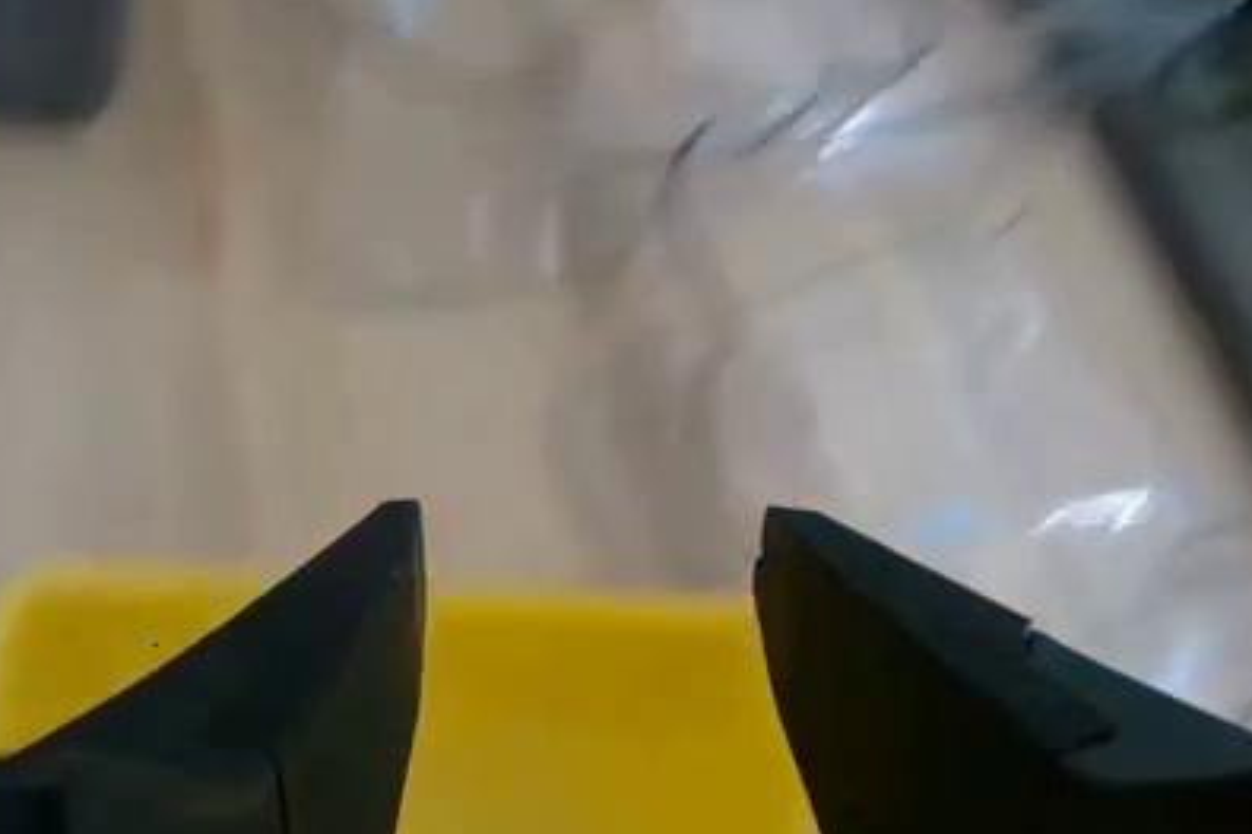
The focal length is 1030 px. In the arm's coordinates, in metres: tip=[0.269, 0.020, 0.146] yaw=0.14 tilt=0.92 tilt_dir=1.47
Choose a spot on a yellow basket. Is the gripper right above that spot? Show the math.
Yellow basket: pixel (600, 810)
Spot straight below the gripper: (348, 770)
Error right in the picture ≈ 0.057 m
Error up in the picture ≈ -0.009 m
Picture right, in the arm's axes = (cos(yaw), sin(yaw)) = (cos(0.14), sin(0.14)) = (0.990, 0.140)
Picture up, in the arm's axes = (-sin(yaw), cos(yaw)) = (-0.140, 0.990)
Move = error right × picture right + error up × picture up = 0.057 × (0.990, 0.140) + (-0.009) × (-0.140, 0.990) = (0.058, -0.001) m
Goal = tip + move = (0.269, 0.020) + (0.058, -0.001) = (0.327, 0.019) m
Distance to move = √(0.058² + (-0.001)²) = 0.058 m
Lined up (within 0.02 m)? 0.058 ≥ 0.02, so no
